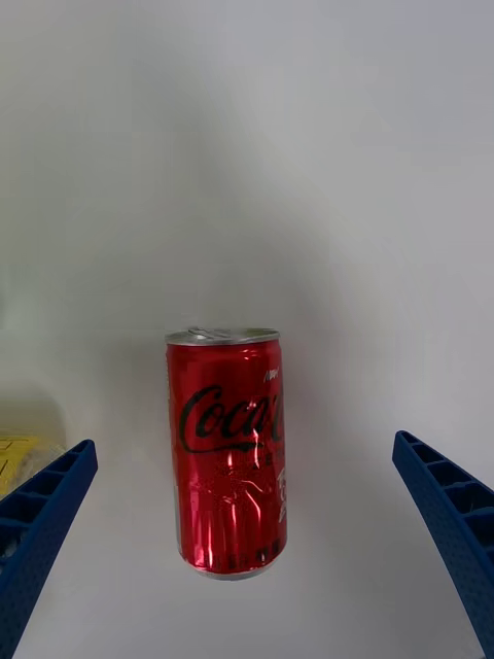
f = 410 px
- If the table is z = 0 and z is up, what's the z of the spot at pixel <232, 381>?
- about 2.0 in
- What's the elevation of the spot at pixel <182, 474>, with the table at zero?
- about 1.8 in
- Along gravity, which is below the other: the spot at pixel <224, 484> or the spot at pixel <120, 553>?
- the spot at pixel <120, 553>
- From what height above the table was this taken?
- about 8.3 in
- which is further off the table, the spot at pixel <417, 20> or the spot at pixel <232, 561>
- the spot at pixel <232, 561>
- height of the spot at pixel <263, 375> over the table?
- about 1.8 in
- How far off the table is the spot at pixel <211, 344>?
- about 2.0 in
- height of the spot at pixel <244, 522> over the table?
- about 2.1 in
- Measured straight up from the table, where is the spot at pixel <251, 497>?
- about 2.0 in
